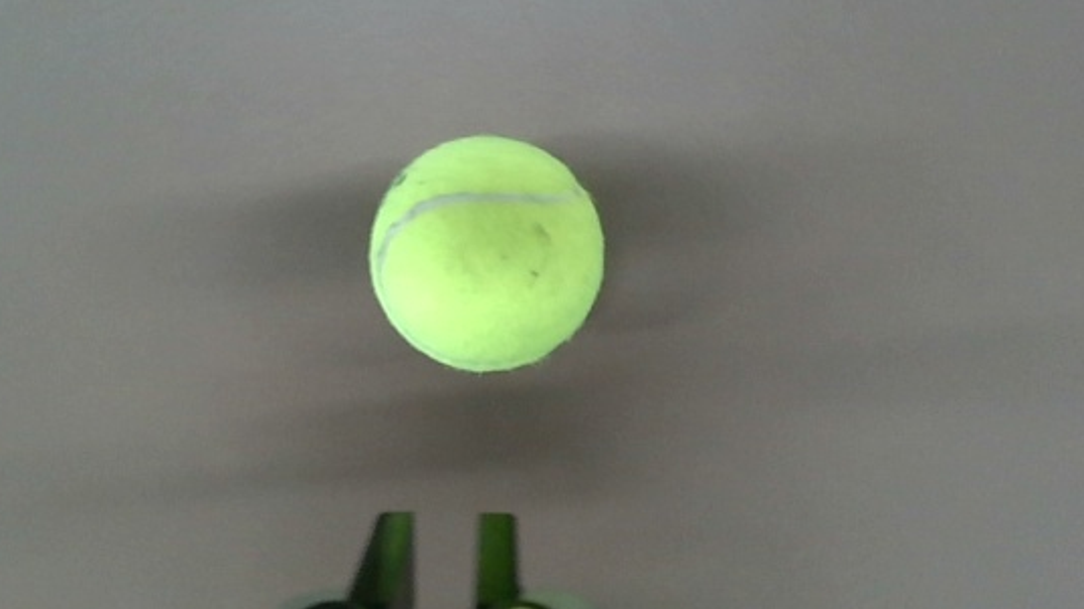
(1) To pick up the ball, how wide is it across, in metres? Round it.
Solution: 0.06
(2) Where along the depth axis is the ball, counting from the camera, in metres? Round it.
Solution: 0.19
